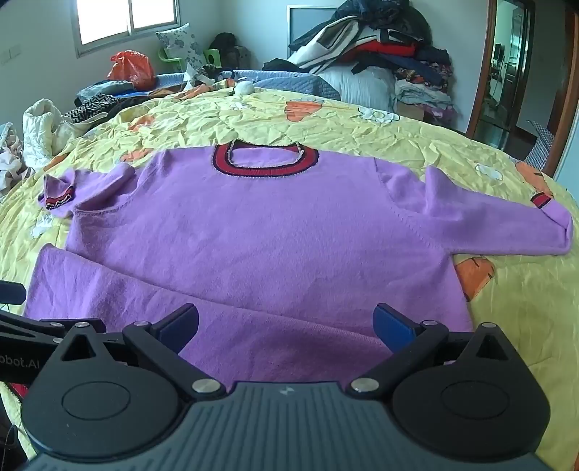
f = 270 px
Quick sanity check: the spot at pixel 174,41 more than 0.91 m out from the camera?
Yes.
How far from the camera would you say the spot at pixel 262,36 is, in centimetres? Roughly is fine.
219 cm.
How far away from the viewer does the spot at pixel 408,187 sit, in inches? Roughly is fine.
14 in.
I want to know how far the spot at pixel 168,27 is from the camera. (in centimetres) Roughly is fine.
177 cm.
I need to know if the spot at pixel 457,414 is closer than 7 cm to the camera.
Yes.
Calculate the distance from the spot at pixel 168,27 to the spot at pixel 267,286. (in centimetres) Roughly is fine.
281 cm.
